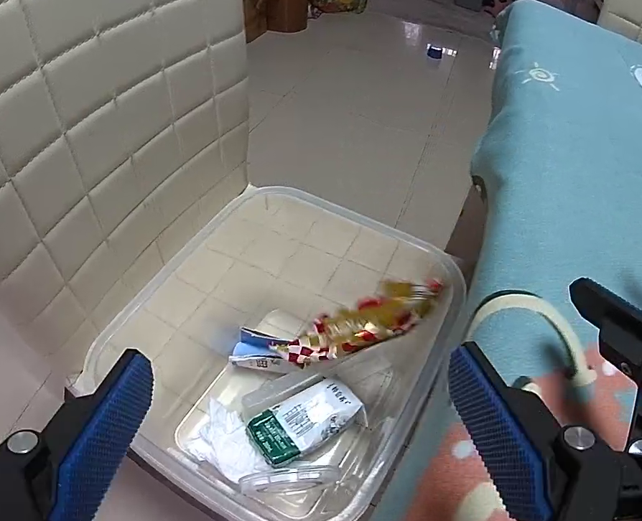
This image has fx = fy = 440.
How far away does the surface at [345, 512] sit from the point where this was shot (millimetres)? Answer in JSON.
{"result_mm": 240}
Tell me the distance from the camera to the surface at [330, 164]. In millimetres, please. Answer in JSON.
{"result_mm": 1404}
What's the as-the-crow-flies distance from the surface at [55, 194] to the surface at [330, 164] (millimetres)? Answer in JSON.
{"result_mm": 1141}
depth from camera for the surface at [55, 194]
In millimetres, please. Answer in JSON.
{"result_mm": 322}
